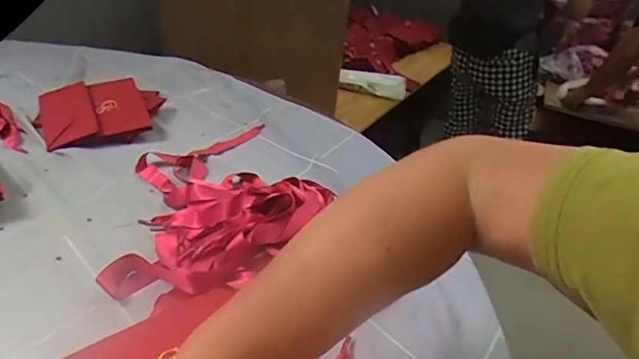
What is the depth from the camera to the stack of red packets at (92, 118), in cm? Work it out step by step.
Edges: (36, 119), (165, 100)
Real span across the view ~ 19.8 cm
Apparent span = sqrt((165 - 36)**2 + (119 - 100)**2) = 130 px
Focal length ~ 460 px
Distance = focal length * real span / apparent span = 460 * 19.8 / 130 = 70.1 cm
